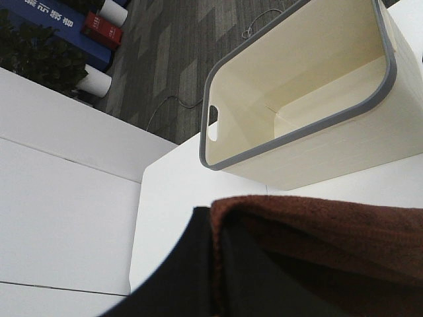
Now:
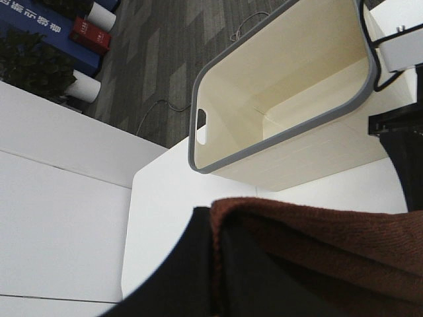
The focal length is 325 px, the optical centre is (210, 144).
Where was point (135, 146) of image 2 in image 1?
[145, 141]
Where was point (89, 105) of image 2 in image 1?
[100, 100]
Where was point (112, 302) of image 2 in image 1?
[120, 294]
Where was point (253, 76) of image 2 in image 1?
[266, 73]
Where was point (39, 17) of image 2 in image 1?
[52, 11]
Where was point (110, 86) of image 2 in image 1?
[120, 81]
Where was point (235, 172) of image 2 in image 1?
[246, 169]
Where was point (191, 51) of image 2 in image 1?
[202, 48]
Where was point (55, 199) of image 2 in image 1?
[66, 191]
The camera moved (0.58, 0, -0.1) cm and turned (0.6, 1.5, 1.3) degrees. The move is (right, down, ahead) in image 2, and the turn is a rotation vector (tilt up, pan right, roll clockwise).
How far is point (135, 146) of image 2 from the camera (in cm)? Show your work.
In image 1: (145, 141)
Lens distortion: small
Without the rotation = (145, 141) rotated by (-0.6, -1.5, -1.3) degrees = (136, 146)
Parallax in x = 136 - 135 = 1 px, too small to triangulate
Depth by eye: about 152.7 cm
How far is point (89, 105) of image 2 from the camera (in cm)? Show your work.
In image 1: (100, 100)
Lens distortion: small
Without the rotation = (100, 100) rotated by (-0.6, -1.5, -1.3) degrees = (90, 106)
Parallax in x = 90 - 89 = 1 px, too small to triangulate
Depth by eye: about 464.3 cm
